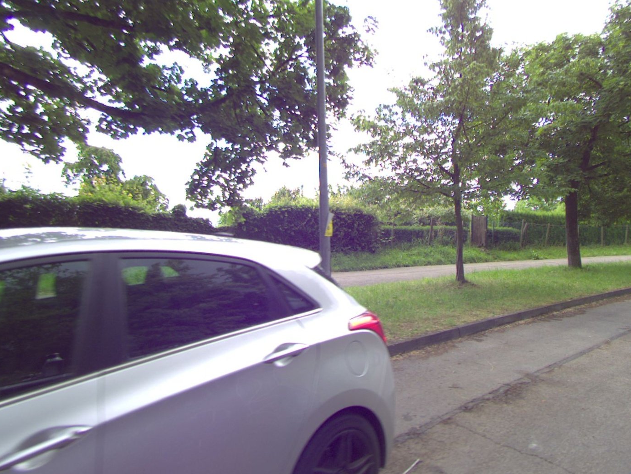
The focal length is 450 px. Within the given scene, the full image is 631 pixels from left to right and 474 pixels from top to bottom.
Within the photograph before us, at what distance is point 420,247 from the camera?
69.7 feet

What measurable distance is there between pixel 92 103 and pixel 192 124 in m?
1.45

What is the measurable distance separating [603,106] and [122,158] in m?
20.7

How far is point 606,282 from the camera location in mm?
11454

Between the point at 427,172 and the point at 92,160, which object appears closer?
the point at 427,172

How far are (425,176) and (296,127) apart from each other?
10.7 ft

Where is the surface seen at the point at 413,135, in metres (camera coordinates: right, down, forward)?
(2.37, -2.35, 10.90)

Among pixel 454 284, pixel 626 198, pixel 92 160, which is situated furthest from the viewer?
pixel 92 160

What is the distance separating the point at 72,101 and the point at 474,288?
8181 millimetres

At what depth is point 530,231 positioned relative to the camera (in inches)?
1080

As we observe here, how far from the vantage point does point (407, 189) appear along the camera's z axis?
1092 centimetres

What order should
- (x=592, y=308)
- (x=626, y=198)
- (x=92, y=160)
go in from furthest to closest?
1. (x=92, y=160)
2. (x=626, y=198)
3. (x=592, y=308)

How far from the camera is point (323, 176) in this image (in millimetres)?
5698

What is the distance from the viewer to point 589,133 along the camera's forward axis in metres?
14.2

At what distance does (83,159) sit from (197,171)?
17.1 metres

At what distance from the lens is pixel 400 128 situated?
396 inches

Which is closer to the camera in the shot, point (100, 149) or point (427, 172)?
point (427, 172)

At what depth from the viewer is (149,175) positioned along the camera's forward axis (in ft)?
70.8

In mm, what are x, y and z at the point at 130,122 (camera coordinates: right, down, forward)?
(-2578, -1535, 6207)

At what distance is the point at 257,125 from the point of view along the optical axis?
856 cm

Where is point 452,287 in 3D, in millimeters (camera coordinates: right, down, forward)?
(3120, 1091, 10440)

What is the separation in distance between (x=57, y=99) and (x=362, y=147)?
7.36m

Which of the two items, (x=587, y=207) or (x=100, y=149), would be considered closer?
(x=587, y=207)
